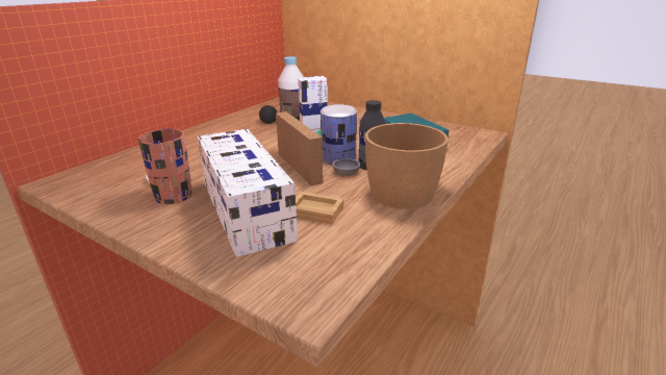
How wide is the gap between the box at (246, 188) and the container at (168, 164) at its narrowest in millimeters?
23 mm

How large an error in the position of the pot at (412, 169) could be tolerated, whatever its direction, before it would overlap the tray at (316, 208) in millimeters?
57 mm

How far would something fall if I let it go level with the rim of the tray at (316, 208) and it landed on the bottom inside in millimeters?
9 mm

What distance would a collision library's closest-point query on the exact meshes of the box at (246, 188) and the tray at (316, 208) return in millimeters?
10 mm

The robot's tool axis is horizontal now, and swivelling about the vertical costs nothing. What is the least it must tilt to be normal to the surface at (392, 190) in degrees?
10 degrees

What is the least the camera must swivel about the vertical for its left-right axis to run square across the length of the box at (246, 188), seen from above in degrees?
25 degrees

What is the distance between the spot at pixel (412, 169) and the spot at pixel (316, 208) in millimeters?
168 mm

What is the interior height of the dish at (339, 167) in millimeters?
16 mm

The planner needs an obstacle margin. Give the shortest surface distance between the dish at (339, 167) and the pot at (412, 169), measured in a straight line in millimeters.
48 mm

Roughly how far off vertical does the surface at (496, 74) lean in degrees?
0 degrees

